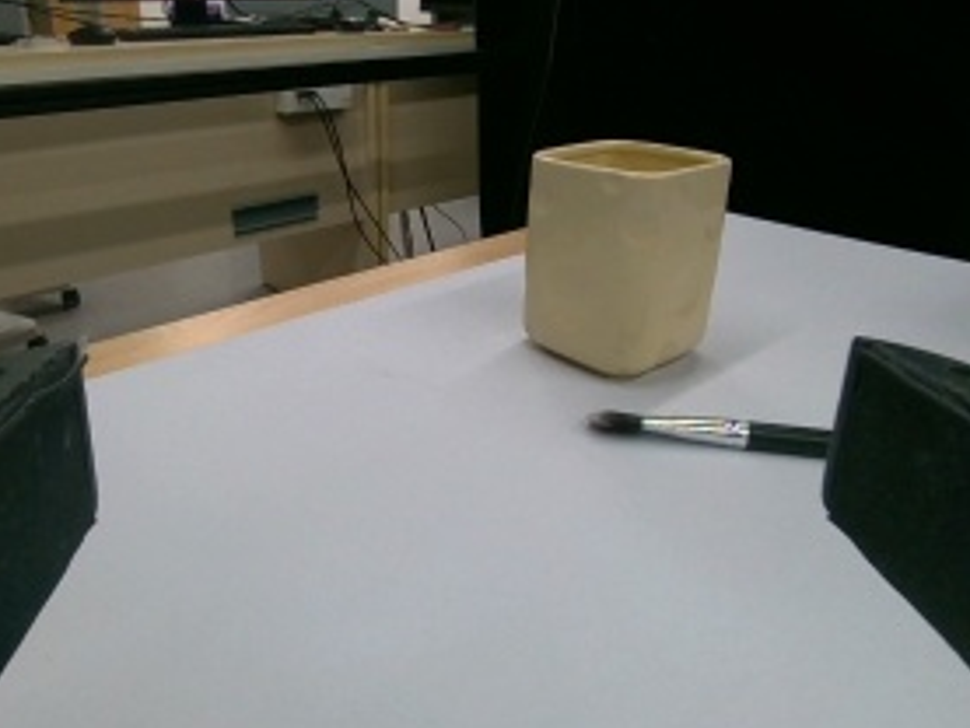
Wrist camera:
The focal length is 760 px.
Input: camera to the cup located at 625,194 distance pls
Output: 14.3 in
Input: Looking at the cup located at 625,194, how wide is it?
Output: 3.8 in
